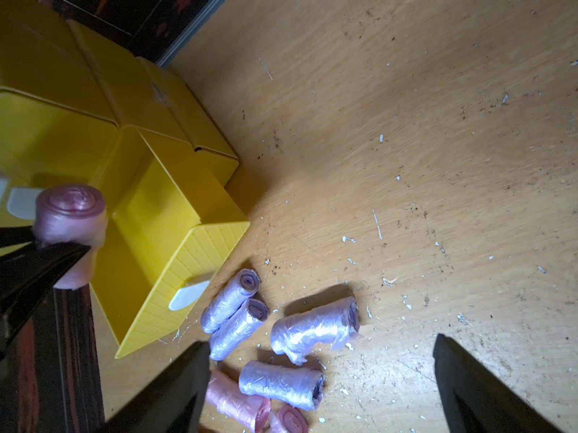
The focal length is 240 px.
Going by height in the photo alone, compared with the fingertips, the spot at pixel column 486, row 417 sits lower.
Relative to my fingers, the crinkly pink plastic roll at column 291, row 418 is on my left.
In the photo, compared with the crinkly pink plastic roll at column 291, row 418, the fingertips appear higher.
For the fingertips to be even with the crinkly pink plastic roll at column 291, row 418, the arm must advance 3.8 in.
